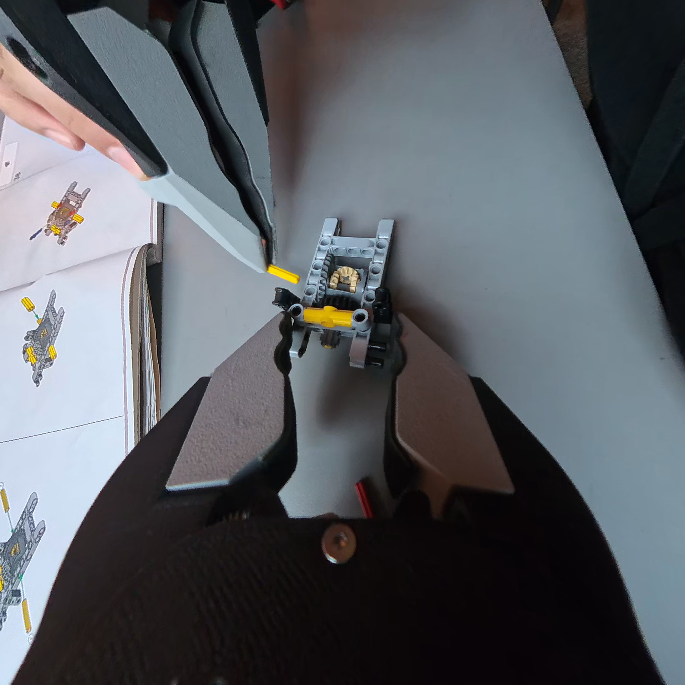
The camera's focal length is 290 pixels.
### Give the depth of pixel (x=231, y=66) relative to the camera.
11.8 cm

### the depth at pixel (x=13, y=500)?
17.7 cm

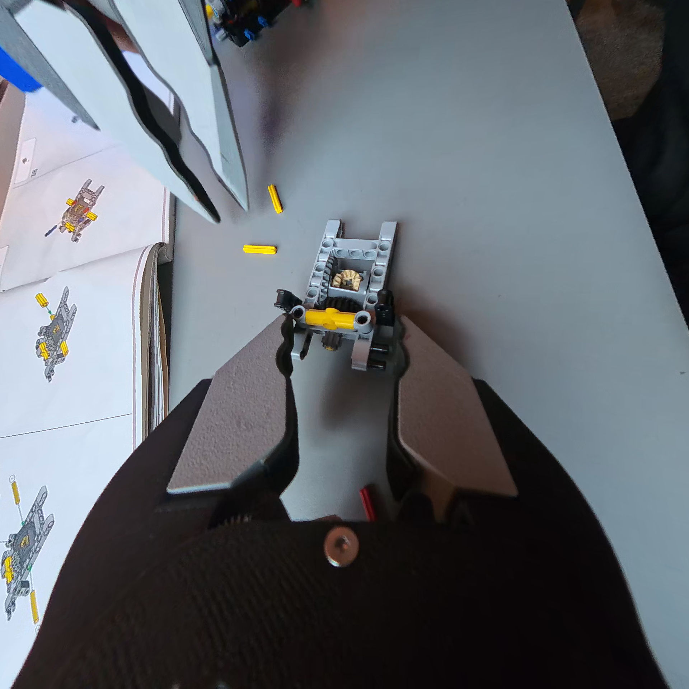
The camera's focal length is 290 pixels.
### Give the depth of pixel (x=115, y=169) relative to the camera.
24.8 cm

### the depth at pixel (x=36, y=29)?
12.0 cm

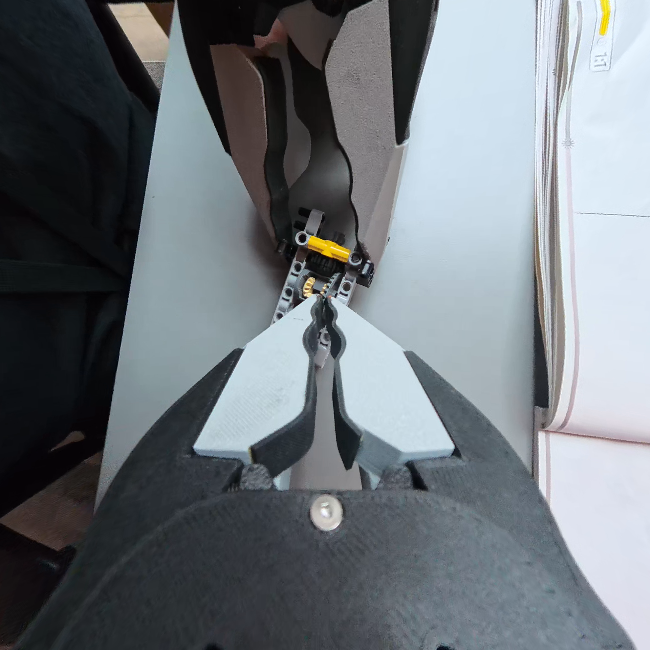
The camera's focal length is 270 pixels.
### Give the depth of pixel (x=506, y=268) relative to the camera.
16.2 cm

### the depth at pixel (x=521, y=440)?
15.8 cm

